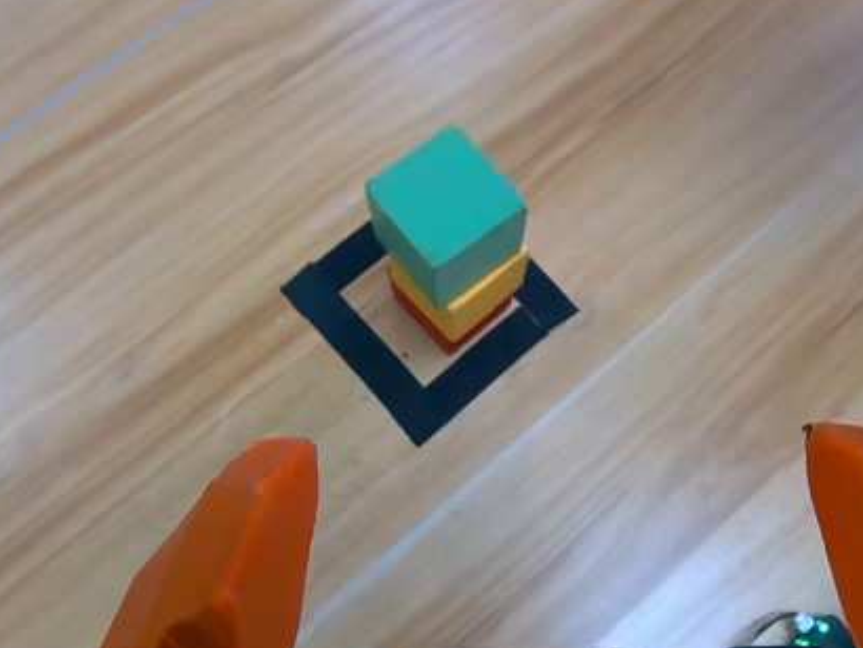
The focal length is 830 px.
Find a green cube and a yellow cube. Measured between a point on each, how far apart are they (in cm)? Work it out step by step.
Green cube: at (447, 215), depth ≈ 28.2 cm
Yellow cube: at (504, 282), depth ≈ 34.5 cm
Difference across the image ≈ 2.3 cm
Depth difference = 34.5 − 28.2 = 6.3 cm
Total distance = √(difference across the image² + depth difference²) = √(2.3² + 6.3²) = 6.7 cm
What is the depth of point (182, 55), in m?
0.422
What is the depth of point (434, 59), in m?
0.428
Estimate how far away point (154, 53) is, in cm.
42.2
